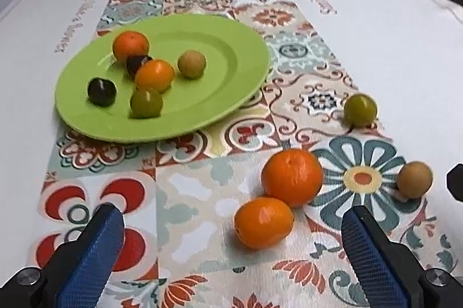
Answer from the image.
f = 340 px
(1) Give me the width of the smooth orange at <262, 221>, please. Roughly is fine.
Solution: roughly 34 mm
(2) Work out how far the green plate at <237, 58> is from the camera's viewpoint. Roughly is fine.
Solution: roughly 336 mm
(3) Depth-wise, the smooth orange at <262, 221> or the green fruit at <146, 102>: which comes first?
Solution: the smooth orange
